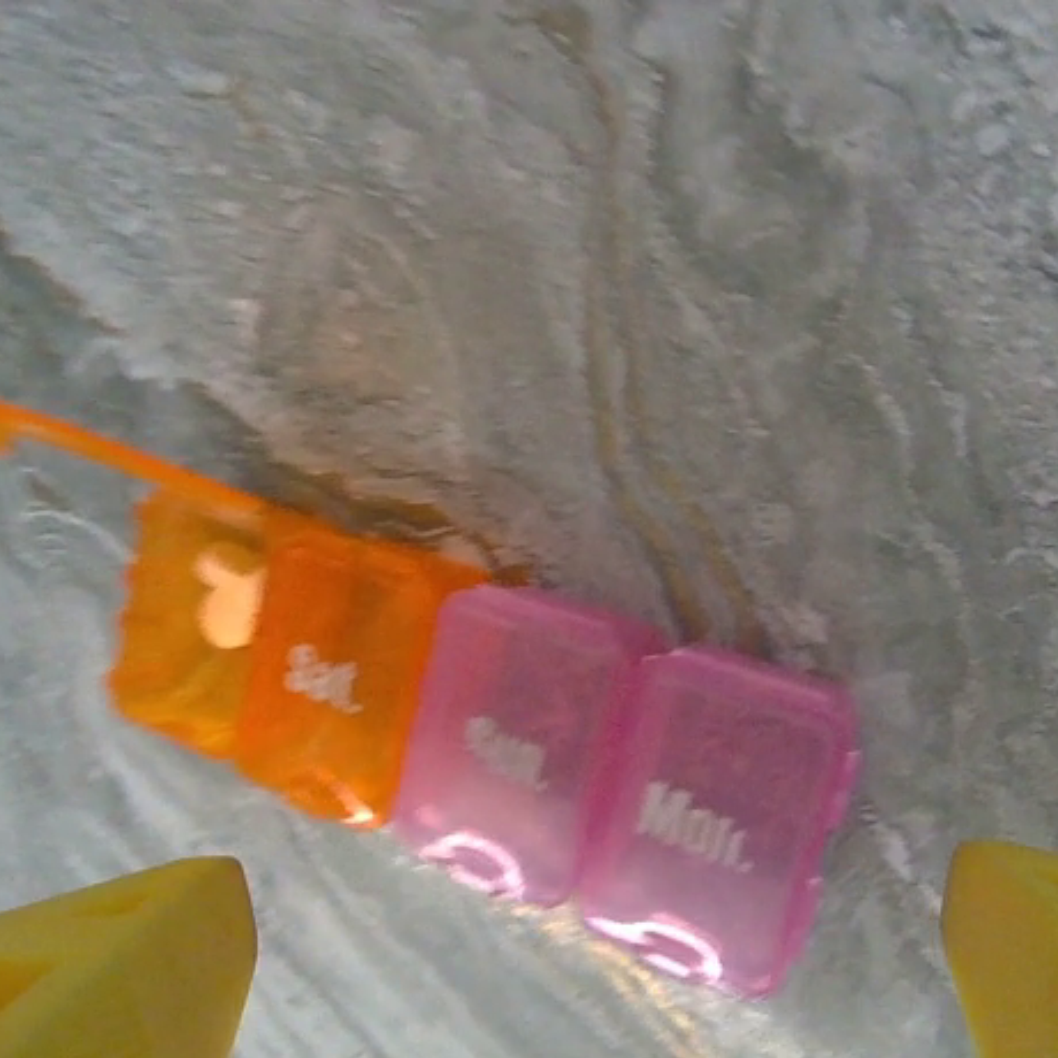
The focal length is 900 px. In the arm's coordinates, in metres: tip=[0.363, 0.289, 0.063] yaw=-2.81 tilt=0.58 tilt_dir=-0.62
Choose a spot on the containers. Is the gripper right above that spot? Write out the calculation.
Containers: pixel (481, 737)
Where the gripper would land: (655, 836)
Gap right in the image ≈ -0.023 m
Gap up in the image ≈ 0.012 m
Image right, in the arm's axes = (cos(yaw), sin(yaw)) = (cos(-2.81), sin(-2.81)) = (-0.946, -0.326)
Image up, in the arm's axes = (-sin(yaw), cos(yaw)) = (0.326, -0.946)
Move = gap right × image right + gap up × image up = -0.023 × (-0.946, -0.326) + 0.012 × (0.326, -0.946) = (0.026, -0.004) m
Goal = tip + move = (0.363, 0.289) + (0.026, -0.004) = (0.389, 0.285) m
Length of the move = √(0.026² + (-0.004)²) = 0.026 m
Lined up (within 0.02 m)? 0.026 ≥ 0.02, so no
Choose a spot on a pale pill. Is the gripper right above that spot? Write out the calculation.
Pale pill: pixel (224, 594)
Where the gripper would land: (655, 836)
Gap right in the image ≈ -0.073 m
Gap up in the image ≈ 0.031 m
Image right, in the arm's axes = (cos(yaw), sin(yaw)) = (cos(-2.81), sin(-2.81)) = (-0.946, -0.326)
Image up, in the arm's axes = (-sin(yaw), cos(yaw)) = (0.326, -0.946)
Move = gap right × image right + gap up × image up = -0.073 × (-0.946, -0.326) + 0.031 × (0.326, -0.946) = (0.079, -0.006) m
Goal = tip + move = (0.363, 0.289) + (0.079, -0.006) = (0.442, 0.283) m
Length of the move = √(0.079² + (-0.006)²) = 0.079 m
Lined up (within 0.02 m)? 0.079 ≥ 0.02, so no
